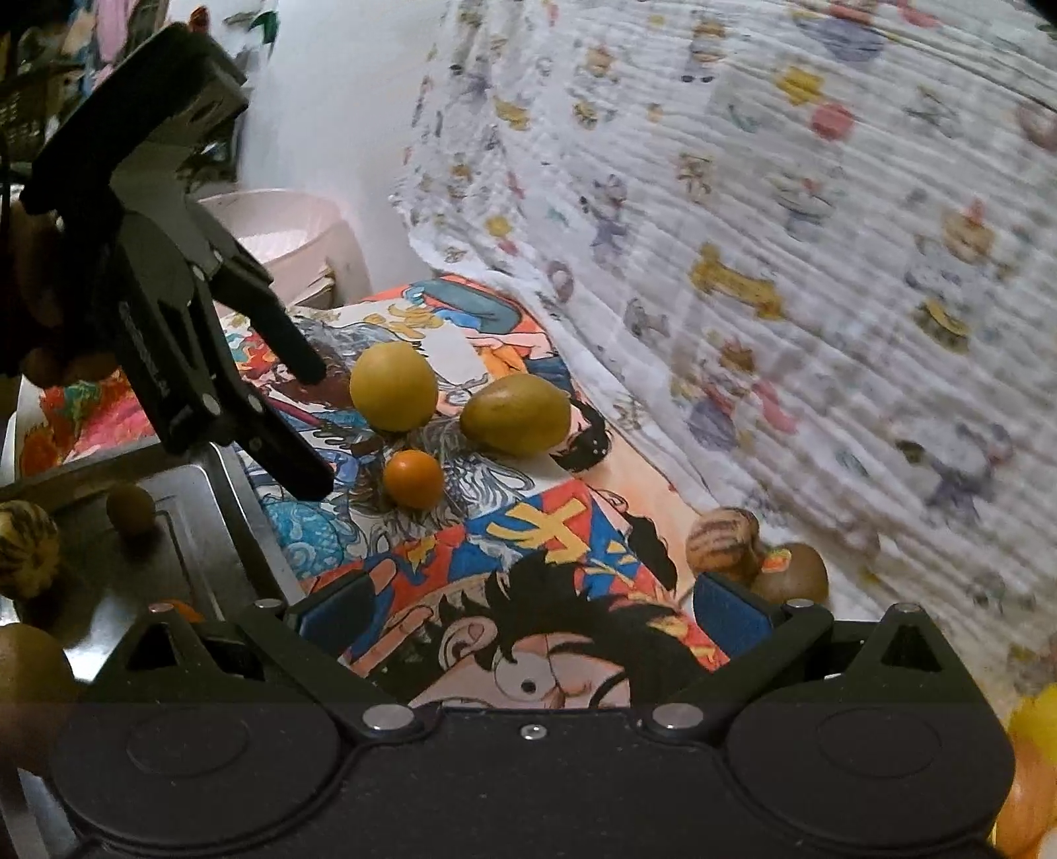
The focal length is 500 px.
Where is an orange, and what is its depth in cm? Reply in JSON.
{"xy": [413, 478], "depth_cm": 26.8}
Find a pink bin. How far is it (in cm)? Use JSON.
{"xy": [285, 231], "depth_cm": 99.2}
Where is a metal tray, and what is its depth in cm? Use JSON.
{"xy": [197, 528], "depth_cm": 22.5}
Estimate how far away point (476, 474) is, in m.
0.319
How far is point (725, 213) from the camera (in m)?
0.277
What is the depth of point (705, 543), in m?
0.281
